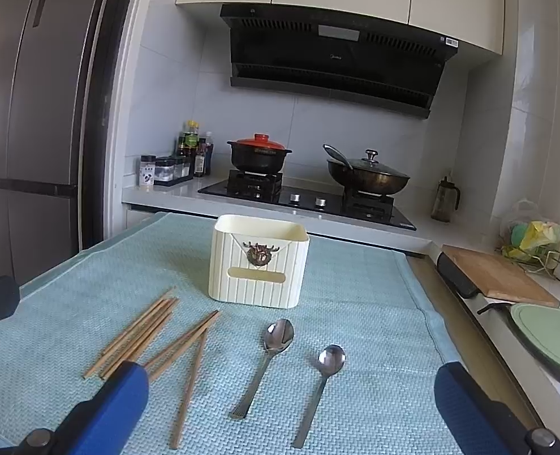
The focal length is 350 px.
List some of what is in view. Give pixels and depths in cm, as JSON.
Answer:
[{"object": "cream ribbed utensil holder", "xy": [259, 261], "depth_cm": 57.4}, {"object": "larger metal spoon", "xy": [267, 361], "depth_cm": 44.1}, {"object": "smaller metal spoon", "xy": [319, 393], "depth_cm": 39.3}, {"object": "wooden board", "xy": [499, 274], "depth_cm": 71.2}]

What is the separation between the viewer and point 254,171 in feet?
4.32

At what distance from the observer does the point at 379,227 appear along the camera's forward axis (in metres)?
1.06

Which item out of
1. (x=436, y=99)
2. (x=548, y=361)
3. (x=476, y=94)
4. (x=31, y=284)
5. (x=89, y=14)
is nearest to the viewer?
(x=548, y=361)

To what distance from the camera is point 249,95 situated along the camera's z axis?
61.51 inches

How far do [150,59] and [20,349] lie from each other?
1080 millimetres

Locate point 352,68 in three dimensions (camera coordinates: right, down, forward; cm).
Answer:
(29.4, -67.0, 132.8)

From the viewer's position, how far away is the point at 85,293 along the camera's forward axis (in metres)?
0.54

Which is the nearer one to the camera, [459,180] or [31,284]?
[31,284]

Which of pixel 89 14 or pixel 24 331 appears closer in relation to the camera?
pixel 24 331

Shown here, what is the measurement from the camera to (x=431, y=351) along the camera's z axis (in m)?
0.52

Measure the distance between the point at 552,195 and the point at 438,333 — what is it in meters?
0.77

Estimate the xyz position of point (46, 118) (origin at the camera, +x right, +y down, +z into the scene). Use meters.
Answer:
(-0.868, -0.428, 1.042)

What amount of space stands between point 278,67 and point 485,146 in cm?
90.3

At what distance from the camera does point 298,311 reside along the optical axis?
0.60 metres

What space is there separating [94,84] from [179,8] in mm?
508

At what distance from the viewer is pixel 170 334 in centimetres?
47.7

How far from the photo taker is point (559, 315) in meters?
0.52
